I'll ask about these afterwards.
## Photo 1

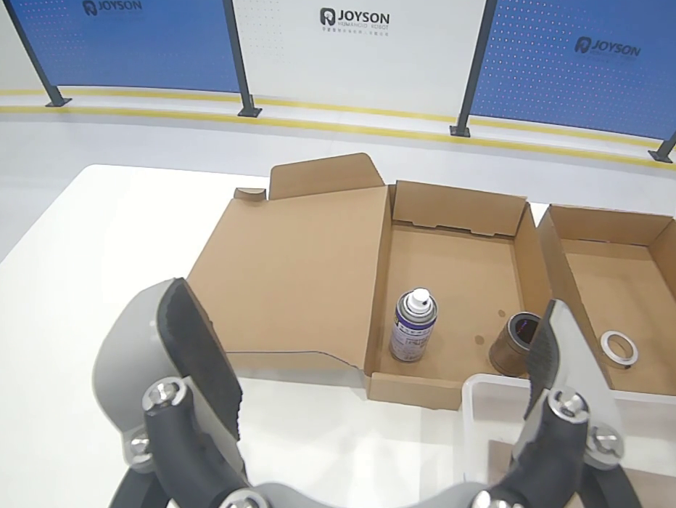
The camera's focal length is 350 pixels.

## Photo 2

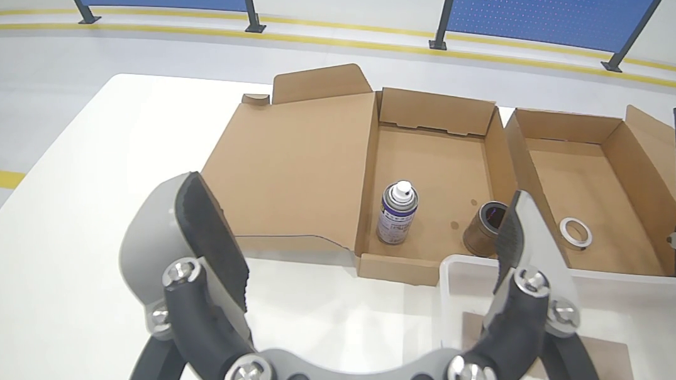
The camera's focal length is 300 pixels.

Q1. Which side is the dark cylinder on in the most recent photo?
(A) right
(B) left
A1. A

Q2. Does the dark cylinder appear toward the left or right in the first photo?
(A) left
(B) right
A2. B

